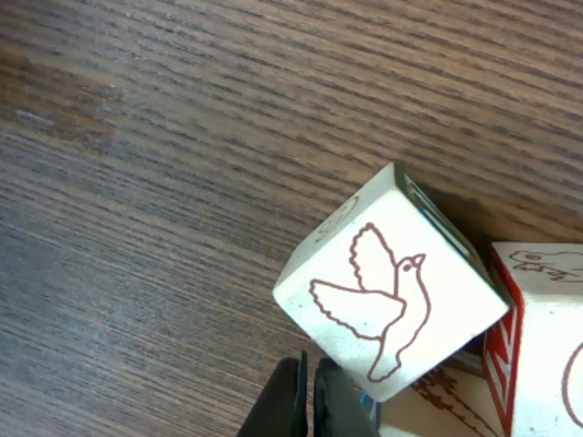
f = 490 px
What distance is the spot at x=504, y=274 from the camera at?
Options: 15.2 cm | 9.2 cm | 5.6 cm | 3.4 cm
9.2 cm
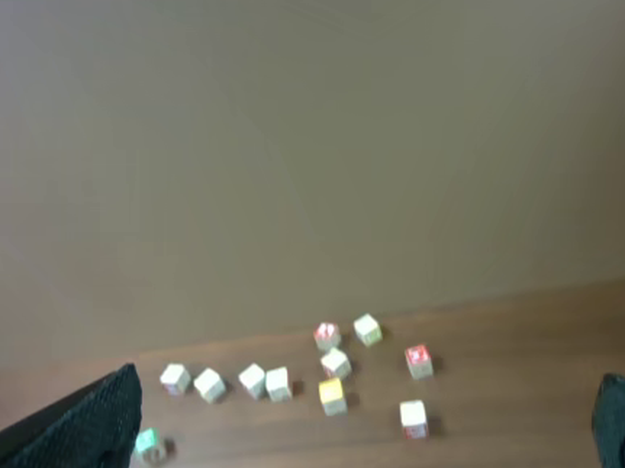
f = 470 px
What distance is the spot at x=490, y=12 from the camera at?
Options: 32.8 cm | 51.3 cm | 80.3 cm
51.3 cm
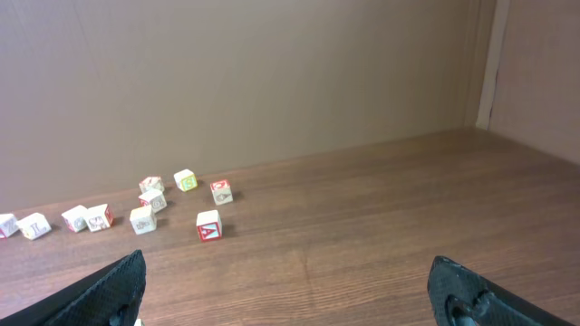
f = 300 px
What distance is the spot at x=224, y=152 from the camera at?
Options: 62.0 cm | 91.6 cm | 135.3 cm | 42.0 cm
62.0 cm
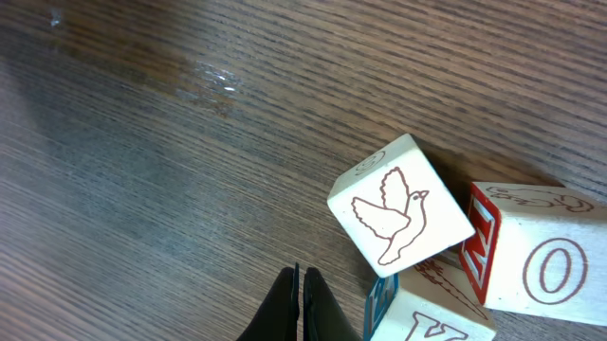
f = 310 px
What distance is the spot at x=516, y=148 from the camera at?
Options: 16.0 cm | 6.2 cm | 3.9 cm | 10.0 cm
10.0 cm
